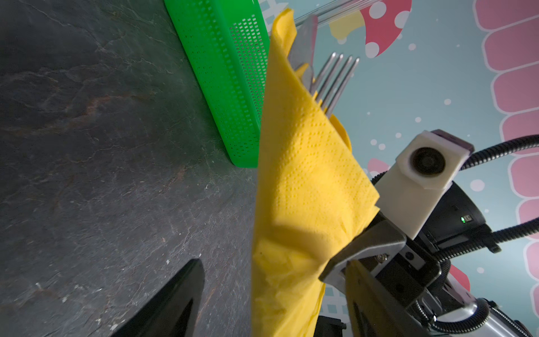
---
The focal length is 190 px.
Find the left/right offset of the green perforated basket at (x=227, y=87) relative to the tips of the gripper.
left: 6.8 centimeters
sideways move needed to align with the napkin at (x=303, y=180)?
right: 1.4 centimeters
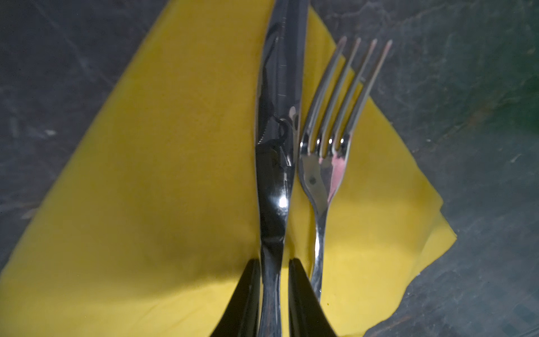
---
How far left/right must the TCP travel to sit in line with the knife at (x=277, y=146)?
right: 0.3 centimeters
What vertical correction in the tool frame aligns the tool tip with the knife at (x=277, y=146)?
up: 6.1 centimeters
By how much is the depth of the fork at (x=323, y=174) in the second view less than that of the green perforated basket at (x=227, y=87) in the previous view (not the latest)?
22.1 centimeters
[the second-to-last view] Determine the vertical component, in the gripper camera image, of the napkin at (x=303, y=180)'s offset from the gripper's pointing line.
up: 4.5 centimeters
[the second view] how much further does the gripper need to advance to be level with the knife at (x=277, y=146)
about 0.6 centimeters
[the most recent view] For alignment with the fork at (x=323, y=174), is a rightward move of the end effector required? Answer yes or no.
yes
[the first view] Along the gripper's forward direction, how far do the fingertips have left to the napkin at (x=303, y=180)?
about 0.7 centimeters
